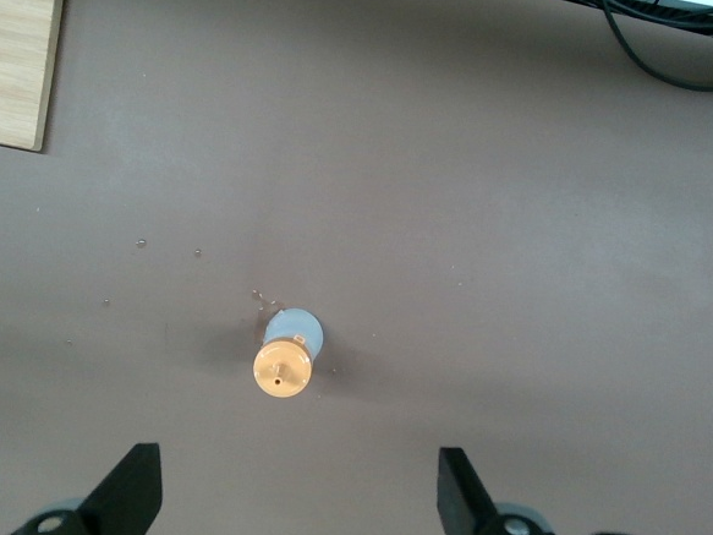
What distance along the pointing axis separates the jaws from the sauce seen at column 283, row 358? 10.5 inches.
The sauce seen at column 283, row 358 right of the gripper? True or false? False.
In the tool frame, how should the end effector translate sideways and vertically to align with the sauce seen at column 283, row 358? Left by 1.3 inches / down by 1.5 inches.
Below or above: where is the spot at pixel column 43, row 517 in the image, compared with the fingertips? Below.
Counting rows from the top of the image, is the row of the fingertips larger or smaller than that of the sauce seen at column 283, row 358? Larger.
